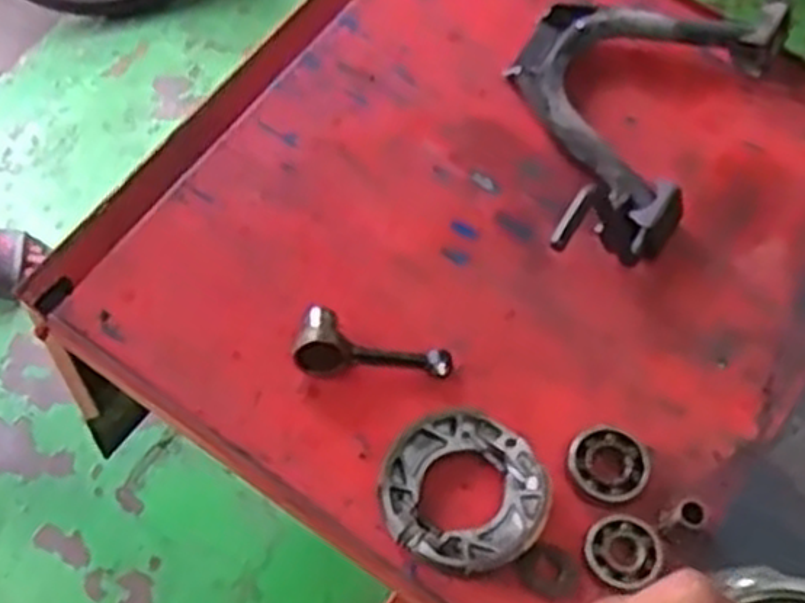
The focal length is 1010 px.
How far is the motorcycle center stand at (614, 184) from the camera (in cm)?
84.7
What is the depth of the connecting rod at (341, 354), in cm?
78.6
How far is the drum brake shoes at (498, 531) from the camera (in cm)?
74.1
